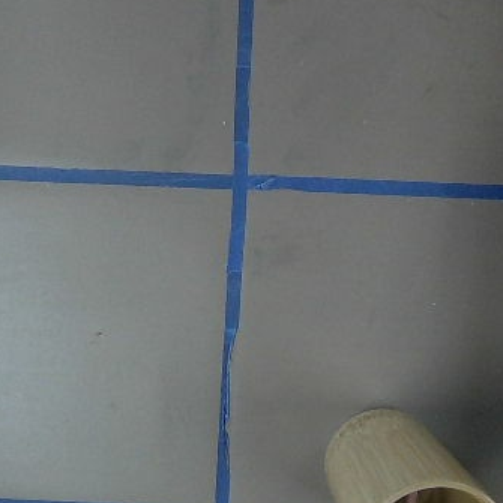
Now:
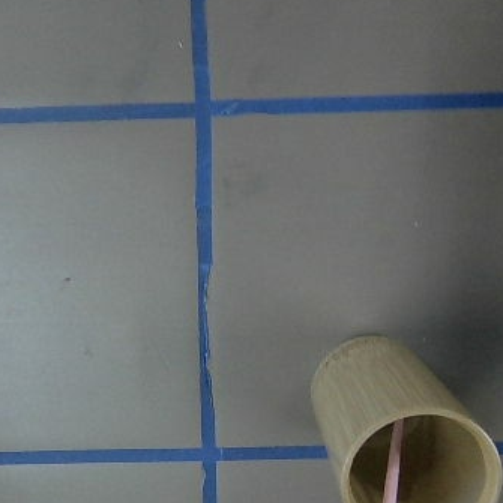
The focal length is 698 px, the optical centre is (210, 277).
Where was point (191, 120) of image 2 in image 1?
[228, 192]
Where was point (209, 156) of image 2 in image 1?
[243, 227]
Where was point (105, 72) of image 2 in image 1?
[152, 143]
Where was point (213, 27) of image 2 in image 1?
[256, 109]
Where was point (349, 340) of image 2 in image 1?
[364, 410]
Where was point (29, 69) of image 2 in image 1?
[81, 135]
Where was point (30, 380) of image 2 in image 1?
[53, 429]
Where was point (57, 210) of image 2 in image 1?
[95, 267]
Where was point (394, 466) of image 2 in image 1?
out of view
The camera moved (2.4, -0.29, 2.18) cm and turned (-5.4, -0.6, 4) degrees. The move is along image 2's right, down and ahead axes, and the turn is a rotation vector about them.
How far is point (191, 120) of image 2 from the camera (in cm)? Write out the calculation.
Same point in image 1: (228, 192)
Lens distortion: small
With the camera's turn undone = (228, 192) rotated by (5.4, 0.6, -4) degrees = (227, 123)
Parallax in x = 227 - 191 = 36 px
Pixels from centre = 227 - 210 = 17 px
Depth = (focal length * move right - pixels from centre * move ahead) / parallax = (698 * 2.4 - 17 * 2.18) / 36 = (1675.2 - 37.06) / 36 = 1638.14 / 36 = 45.5 cm
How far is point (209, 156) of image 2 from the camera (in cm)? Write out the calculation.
Same point in image 1: (243, 227)
Lens distortion: small
With the camera's turn undone = (243, 227) rotated by (5.4, 0.6, -4) degrees = (245, 158)
Parallax in x = 245 - 209 = 36 px
Pixels from centre = 245 - 210 = 35 px
Depth = (focal length * move right - pixels from centre * move ahead) / parallax = (698 * 2.4 - 35 * 2.18) / 36 = (1675.2 - 76.3) / 36 = 1598.9 / 36 = 44.4 cm
